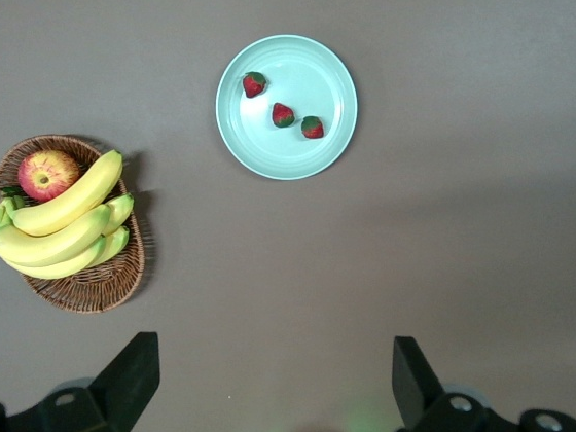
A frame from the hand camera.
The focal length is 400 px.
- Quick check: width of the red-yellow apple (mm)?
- 75 mm
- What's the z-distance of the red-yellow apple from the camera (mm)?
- 540 mm
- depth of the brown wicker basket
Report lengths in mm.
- 632 mm
